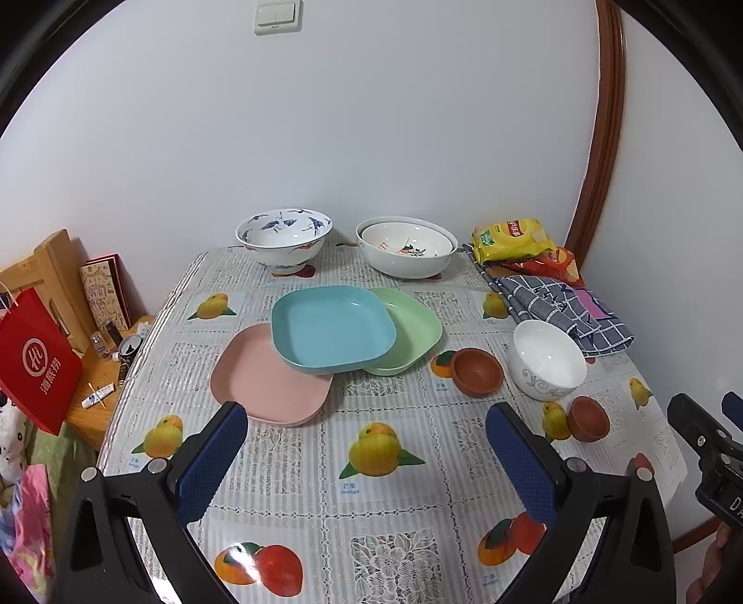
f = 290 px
Relative to the green plate located at (x=419, y=328), the pink plate located at (x=251, y=374) is on the left in the image.
Carrying the plain white bowl located at (x=545, y=361) to the blue plate located at (x=336, y=328) means a horizontal move to the left in the frame.
